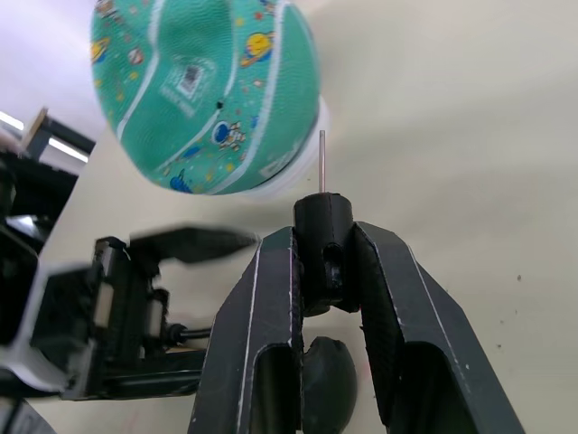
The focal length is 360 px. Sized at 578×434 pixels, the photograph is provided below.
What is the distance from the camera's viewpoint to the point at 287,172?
0.270 m

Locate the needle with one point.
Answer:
(321, 161)

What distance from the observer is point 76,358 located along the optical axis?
0.151 m

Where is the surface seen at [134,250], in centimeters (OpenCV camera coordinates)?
(-8.2, 1.9, 18.5)

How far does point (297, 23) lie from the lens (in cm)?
20.2

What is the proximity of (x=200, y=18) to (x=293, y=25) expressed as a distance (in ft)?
0.176

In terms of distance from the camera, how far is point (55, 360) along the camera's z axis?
0.152 m

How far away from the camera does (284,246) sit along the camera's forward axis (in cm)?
8.3

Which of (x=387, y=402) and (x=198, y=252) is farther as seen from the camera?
(x=198, y=252)

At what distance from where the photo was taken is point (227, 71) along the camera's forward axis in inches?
8.58

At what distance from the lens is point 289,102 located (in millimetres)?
215

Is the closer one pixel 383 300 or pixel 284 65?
pixel 383 300

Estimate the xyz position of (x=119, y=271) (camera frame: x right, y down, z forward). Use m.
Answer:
(-0.085, 0.029, 0.174)

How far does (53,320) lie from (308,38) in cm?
20.0

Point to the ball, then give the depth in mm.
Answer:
(203,96), 232 mm

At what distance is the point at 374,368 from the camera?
73mm

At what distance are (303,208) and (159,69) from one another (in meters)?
0.188

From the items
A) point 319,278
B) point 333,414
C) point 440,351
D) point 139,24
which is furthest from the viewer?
point 139,24
